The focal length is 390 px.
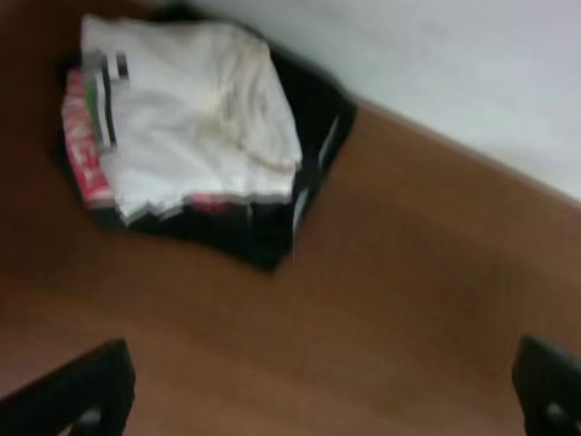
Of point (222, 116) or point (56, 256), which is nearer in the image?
point (222, 116)

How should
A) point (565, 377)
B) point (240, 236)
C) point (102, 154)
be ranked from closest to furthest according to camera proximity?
point (565, 377) → point (102, 154) → point (240, 236)

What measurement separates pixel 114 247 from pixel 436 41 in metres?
0.472

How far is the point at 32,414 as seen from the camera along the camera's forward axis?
6.8cm

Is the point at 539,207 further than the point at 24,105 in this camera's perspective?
Yes

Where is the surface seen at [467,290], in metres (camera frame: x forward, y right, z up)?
(0.558, 0.262, -0.107)

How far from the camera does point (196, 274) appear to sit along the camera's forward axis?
0.503 metres

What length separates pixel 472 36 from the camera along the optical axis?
1.478 ft

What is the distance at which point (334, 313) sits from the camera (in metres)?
0.516

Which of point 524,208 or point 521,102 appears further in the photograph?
point 524,208

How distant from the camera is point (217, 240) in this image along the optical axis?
482 millimetres

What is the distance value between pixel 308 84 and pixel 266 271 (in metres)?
0.266

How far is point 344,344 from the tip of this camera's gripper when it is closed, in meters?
0.437

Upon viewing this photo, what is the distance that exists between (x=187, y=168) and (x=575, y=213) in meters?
0.635

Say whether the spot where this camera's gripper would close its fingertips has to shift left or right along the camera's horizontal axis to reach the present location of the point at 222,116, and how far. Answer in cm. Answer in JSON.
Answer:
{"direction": "left", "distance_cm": 8.3}

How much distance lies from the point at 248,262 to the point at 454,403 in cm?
33.5

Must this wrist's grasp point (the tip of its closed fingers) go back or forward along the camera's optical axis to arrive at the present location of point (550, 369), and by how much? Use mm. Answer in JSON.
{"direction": "back", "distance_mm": 19}

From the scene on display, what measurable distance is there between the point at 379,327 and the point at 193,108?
0.358 m

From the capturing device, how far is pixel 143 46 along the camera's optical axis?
423 millimetres

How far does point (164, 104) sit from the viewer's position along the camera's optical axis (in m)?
0.422

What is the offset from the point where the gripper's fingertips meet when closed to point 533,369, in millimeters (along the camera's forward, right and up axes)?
(-13, 46, 0)

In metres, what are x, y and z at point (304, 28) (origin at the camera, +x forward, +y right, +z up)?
(0.538, 0.020, 0.260)

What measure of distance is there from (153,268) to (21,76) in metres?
0.305

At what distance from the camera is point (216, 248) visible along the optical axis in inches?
19.22

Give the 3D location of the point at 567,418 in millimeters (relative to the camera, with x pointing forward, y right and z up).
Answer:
(73, 56, -41)

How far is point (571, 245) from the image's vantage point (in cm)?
61.1

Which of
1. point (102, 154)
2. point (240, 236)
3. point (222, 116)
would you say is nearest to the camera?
point (102, 154)
